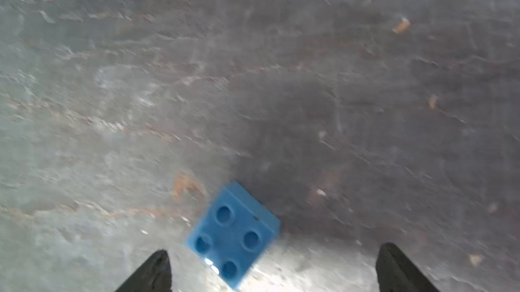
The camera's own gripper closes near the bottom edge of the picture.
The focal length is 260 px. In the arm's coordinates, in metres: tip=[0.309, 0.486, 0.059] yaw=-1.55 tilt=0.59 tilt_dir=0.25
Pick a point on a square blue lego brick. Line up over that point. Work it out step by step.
Square blue lego brick: pixel (233, 236)
Going straight down, the gripper lands at: (285, 236)
Error right in the picture ≈ -0.022 m
Error up in the picture ≈ 0.004 m
Picture right, in the arm's axes = (cos(yaw), sin(yaw)) = (cos(-1.55), sin(-1.55)) = (0.021, -1.000)
Picture up, in the arm's axes = (-sin(yaw), cos(yaw)) = (1.000, 0.021)
Move = error right · picture right + error up · picture up = -0.022 · (0.021, -1.000) + 0.004 · (1.000, 0.021) = (0.004, 0.022) m
Target = tip + move = (0.309, 0.486) + (0.004, 0.022) = (0.313, 0.508) m
Length of the move = √(0.004² + 0.022²) = 0.022 m
Lined up to begin with (within 0.02 m)? 0.022 ≥ 0.02, so no
